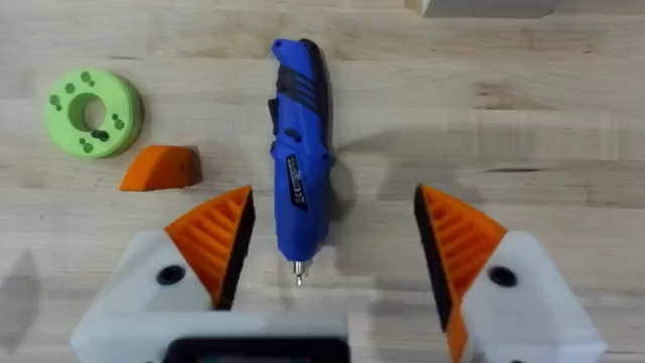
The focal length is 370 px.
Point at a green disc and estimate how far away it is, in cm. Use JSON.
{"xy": [88, 85], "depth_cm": 35.5}
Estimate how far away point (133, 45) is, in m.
0.37
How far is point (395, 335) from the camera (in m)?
0.36
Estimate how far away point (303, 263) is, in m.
0.36
